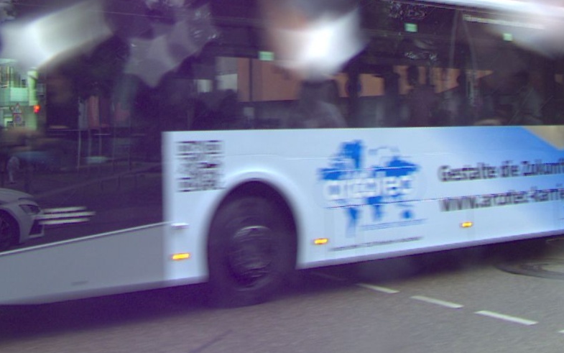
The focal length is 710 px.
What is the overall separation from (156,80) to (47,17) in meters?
1.24

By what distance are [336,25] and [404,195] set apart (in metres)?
1.78

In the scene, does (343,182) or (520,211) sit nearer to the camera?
(343,182)

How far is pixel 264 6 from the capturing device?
635 cm

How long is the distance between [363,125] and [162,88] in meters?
2.15

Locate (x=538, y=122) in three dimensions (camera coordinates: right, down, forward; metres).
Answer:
(2.98, -0.64, 8.79)

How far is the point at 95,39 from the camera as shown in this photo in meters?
7.47

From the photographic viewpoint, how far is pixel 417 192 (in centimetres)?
749

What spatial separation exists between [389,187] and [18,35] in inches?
156

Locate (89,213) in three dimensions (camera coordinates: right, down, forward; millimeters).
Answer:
(-1456, 271, 5245)

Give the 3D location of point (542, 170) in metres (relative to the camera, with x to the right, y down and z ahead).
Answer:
(3.01, -0.09, 8.81)

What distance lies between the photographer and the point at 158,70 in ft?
19.2

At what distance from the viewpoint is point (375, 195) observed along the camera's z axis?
23.3ft

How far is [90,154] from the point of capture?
558 cm

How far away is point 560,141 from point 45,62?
6547 millimetres

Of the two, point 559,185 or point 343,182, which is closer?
point 343,182

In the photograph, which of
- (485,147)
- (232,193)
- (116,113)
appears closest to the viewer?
(116,113)

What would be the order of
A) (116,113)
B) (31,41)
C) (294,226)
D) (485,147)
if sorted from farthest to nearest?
(485,147) → (294,226) → (116,113) → (31,41)

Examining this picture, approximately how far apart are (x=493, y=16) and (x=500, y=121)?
3.73 ft

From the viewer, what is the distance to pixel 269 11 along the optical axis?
653 cm

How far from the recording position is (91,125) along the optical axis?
5.84 m

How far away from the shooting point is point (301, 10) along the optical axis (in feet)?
22.0

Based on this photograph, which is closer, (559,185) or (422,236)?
(422,236)
